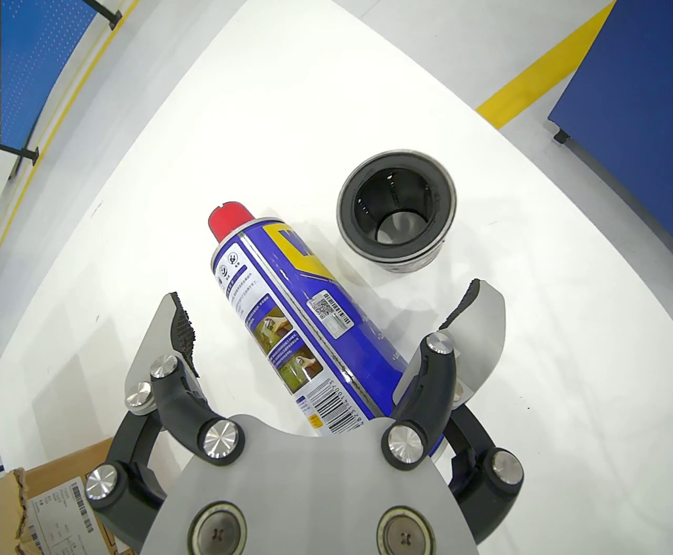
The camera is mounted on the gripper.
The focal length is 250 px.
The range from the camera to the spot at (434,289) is 16.7 cm.
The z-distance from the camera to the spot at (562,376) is 13.4 cm.
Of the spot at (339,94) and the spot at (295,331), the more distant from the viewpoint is the spot at (339,94).
